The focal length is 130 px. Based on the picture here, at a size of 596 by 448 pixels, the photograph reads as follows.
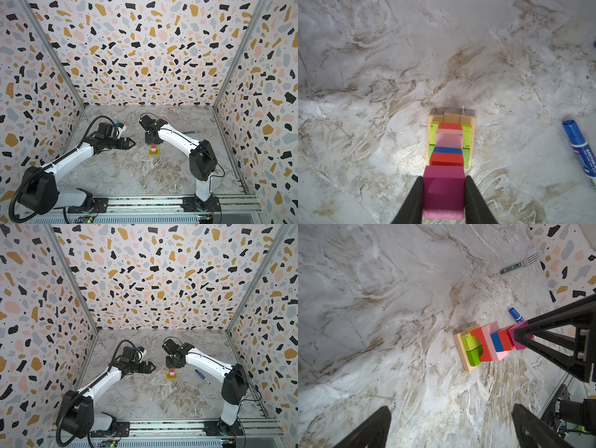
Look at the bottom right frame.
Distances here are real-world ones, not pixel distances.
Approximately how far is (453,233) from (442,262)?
8.8cm

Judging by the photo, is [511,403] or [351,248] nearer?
[351,248]

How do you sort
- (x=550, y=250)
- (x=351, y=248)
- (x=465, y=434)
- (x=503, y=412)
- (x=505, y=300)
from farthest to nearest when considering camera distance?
(x=550, y=250), (x=505, y=300), (x=503, y=412), (x=465, y=434), (x=351, y=248)

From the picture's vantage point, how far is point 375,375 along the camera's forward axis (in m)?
0.19

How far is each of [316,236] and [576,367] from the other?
0.35m

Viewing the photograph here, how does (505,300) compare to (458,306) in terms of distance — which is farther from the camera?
(505,300)

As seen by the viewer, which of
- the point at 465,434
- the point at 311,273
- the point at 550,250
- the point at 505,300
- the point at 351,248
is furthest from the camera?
the point at 550,250

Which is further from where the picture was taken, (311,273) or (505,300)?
(505,300)

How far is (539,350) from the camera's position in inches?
5.72

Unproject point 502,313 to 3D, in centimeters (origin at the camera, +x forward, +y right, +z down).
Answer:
(35.1, 15.6, -5.7)

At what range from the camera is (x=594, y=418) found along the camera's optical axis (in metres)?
0.31

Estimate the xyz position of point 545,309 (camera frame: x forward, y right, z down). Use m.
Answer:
(0.492, 0.398, -0.097)

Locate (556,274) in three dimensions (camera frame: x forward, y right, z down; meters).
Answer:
(0.555, 0.494, -0.257)

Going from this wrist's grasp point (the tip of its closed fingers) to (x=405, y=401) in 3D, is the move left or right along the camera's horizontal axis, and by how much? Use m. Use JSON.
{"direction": "left", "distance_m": 0.069}

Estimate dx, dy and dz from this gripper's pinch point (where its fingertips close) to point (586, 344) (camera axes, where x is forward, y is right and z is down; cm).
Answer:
(1.1, 11.7, -4.8)

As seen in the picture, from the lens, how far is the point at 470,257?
0.33 metres

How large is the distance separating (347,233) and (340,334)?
144mm

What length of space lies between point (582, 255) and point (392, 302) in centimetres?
71.5

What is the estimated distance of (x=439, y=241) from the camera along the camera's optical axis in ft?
0.94

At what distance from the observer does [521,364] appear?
0.36 metres

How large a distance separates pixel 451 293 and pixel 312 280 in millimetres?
211

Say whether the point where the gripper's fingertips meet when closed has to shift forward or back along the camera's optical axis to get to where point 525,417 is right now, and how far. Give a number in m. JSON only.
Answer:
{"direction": "back", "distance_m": 0.018}

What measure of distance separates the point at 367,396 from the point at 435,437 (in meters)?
0.13

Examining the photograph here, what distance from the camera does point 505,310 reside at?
0.36 metres

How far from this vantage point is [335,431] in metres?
0.16

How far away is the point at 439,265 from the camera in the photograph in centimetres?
27.6

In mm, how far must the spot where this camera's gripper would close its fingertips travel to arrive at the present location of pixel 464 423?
183
